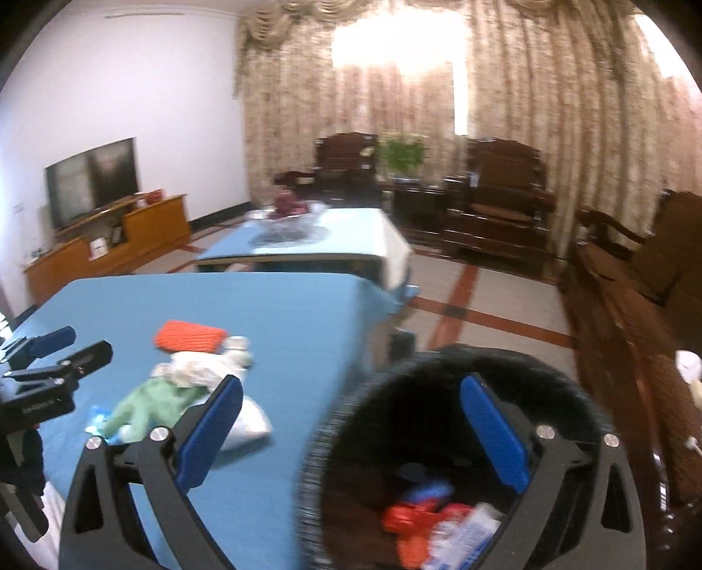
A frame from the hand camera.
i need the depth for the bin at pixel <440, 439>
(Unit: metres) Leave out the unit.
Answer:
0.32
What is the direct line distance between point <545, 160> and the bin at pixel <440, 439>? (Unit: metres) Leave out the unit.
Answer:
2.64
Depth reading at point <338, 332>? (Unit: metres) Leave out the unit.
Answer:
0.41
closer to camera: point <287, 144> or point <545, 160>?
Answer:
point <545, 160>
What's the length of the vector from point <181, 171> to point <287, 144>? (Unit: metres) Leave out the unit.
Answer:
1.45
